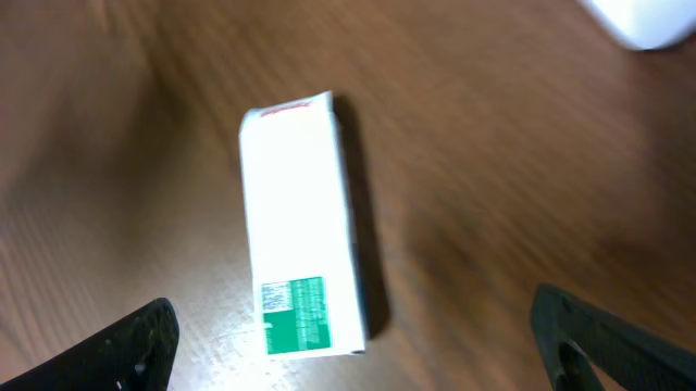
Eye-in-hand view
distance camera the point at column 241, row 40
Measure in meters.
0.245 meters.
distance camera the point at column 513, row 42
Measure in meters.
0.201 meters.
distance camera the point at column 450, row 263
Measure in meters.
0.185 meters.
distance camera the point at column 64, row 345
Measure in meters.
0.229 meters.
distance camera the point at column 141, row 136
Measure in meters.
0.249 meters.
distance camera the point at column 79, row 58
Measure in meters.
0.279 meters.
